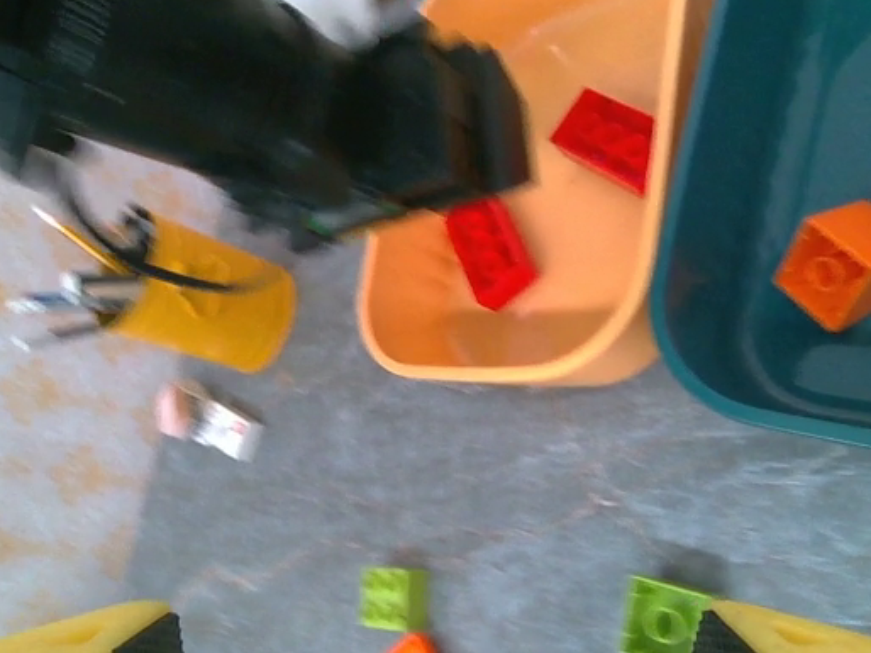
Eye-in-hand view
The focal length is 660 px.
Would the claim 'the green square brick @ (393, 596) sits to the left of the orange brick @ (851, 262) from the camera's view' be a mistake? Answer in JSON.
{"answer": "no"}
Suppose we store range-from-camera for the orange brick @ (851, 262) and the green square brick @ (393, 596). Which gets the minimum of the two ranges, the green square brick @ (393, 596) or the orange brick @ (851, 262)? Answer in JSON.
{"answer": "the orange brick"}
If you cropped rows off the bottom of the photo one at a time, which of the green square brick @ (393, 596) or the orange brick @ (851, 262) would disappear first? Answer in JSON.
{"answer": "the green square brick"}
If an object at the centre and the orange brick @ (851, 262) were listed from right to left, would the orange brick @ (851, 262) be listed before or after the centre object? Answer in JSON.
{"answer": "before"}
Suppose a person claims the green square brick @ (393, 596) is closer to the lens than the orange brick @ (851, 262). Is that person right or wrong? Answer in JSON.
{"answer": "wrong"}
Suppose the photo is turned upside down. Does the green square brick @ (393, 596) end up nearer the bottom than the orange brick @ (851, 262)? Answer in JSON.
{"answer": "no"}
